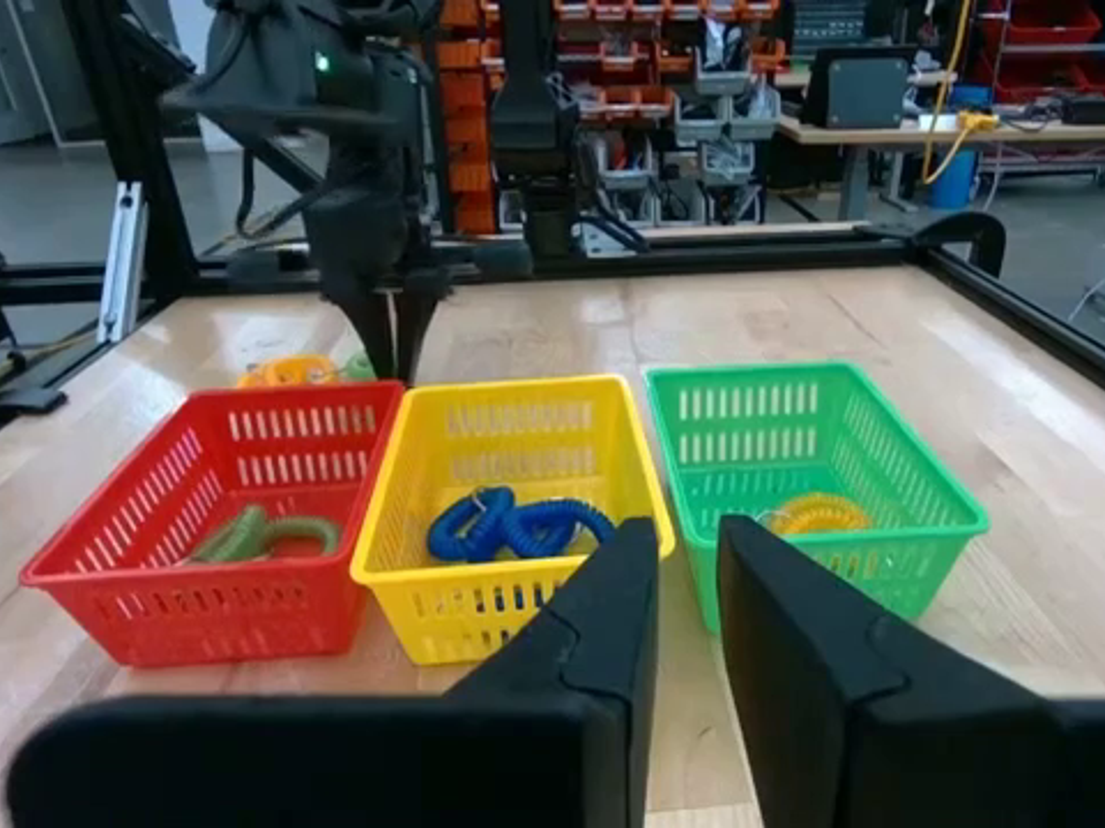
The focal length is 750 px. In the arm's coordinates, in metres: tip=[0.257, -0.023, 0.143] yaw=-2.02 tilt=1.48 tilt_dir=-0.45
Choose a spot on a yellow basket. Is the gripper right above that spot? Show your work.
Yellow basket: at (542, 435)
Going straight down, the gripper lands: below the picture
Gap right in the picture ≈ -0.048 m
Gap up in the picture ≈ 0.252 m
Picture right, in the arm's axes = (cos(yaw), sin(yaw)) = (cos(-2.02), sin(-2.02)) = (-0.434, -0.901)
Picture up, in the arm's axes = (-sin(yaw), cos(yaw)) = (0.901, -0.434)
Move = gap right × picture right + gap up × picture up = -0.048 × (-0.434, -0.901) + 0.252 × (0.901, -0.434) = (0.248, -0.066) m
Goal = tip + move = (0.257, -0.023) + (0.248, -0.066) = (0.505, -0.089) m
Length of the move = √(0.248² + (-0.066)²) = 0.257 m
Lined up (within 0.02 m)? 0.257 ≥ 0.02, so no
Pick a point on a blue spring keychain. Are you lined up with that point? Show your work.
Blue spring keychain: at (484, 525)
Going straight down, the gripper lands: below the picture
Gap right in the picture ≈ -0.068 m
Gap up in the picture ≈ 0.179 m
Picture right, in the arm's axes = (cos(yaw), sin(yaw)) = (cos(-2.02), sin(-2.02)) = (-0.434, -0.901)
Picture up, in the arm's axes = (-sin(yaw), cos(yaw)) = (0.901, -0.434)
Move = gap right × picture right + gap up × picture up = -0.068 × (-0.434, -0.901) + 0.179 × (0.901, -0.434) = (0.191, -0.016) m
Goal = tip + move = (0.257, -0.023) + (0.191, -0.016) = (0.448, -0.039) m
Length of the move = √(0.191² + (-0.016)²) = 0.192 m
Lined up (within 0.02 m)? 0.192 ≥ 0.02, so no
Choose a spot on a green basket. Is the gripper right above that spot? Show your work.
Green basket: at (776, 433)
Going straight down, the gripper lands: below the picture
Gap right in the picture ≈ 0.074 m
Gap up in the picture ≈ 0.262 m
Picture right, in the arm's axes = (cos(yaw), sin(yaw)) = (cos(-2.02), sin(-2.02)) = (-0.434, -0.901)
Picture up, in the arm's axes = (-sin(yaw), cos(yaw)) = (0.901, -0.434)
Move = gap right × picture right + gap up × picture up = 0.074 × (-0.434, -0.901) + 0.262 × (0.901, -0.434) = (0.204, -0.180) m
Goal = tip + move = (0.257, -0.023) + (0.204, -0.180) = (0.461, -0.203) m
Length of the move = √(0.204² + (-0.180)²) = 0.272 m
Lined up (within 0.02 m)? 0.272 ≥ 0.02, so no
